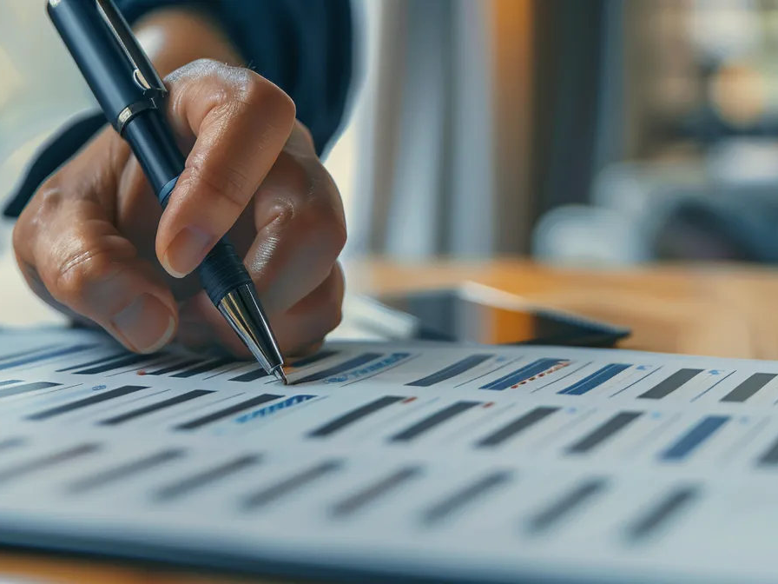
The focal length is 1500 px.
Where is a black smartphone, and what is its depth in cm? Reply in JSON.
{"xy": [480, 318], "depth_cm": 59.3}
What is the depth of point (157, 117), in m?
0.478
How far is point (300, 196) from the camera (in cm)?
48.8
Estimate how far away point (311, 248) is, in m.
0.482
